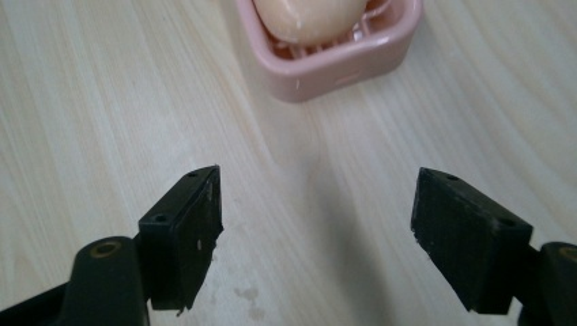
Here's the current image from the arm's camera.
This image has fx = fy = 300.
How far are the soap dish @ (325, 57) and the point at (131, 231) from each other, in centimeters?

Straight line: 14.3 centimeters.

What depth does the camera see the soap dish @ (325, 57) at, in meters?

Estimated at 0.138 meters.

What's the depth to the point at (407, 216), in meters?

0.155 meters or so.

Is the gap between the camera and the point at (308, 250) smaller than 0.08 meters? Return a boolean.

false

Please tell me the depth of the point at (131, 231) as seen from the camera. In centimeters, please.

Depth: 16.9 centimeters.

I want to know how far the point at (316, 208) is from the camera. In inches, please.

Depth: 6.3 inches.

